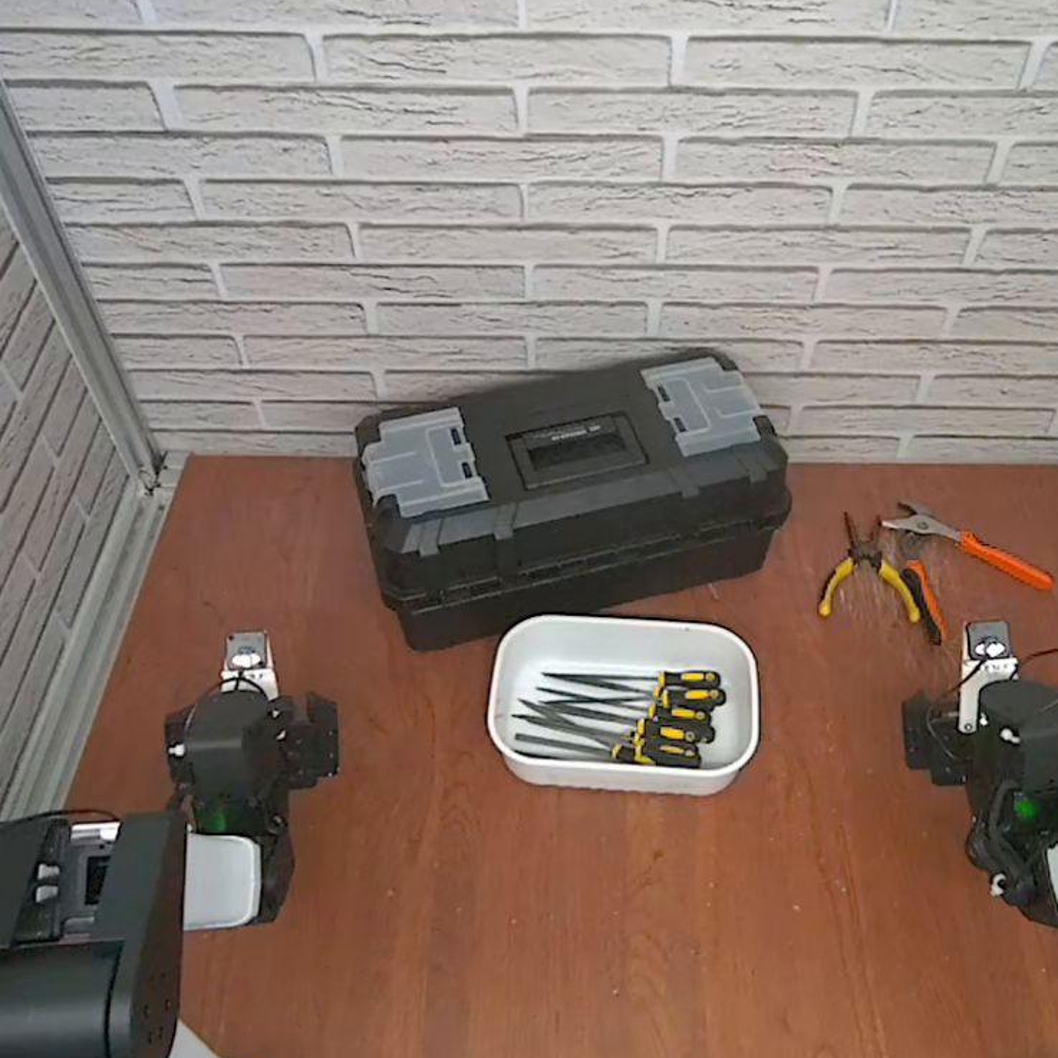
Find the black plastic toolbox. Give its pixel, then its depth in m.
(651, 478), 0.980 m
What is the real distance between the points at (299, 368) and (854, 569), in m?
0.658
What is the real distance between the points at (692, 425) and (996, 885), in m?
0.504
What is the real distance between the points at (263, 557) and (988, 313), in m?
0.829
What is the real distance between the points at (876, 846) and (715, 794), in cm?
15.0
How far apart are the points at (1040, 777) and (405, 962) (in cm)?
52.6
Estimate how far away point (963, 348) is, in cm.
114.9
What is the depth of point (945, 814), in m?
0.958
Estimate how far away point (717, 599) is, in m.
1.112
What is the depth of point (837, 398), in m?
1.205
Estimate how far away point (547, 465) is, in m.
0.986
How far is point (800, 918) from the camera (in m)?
0.898
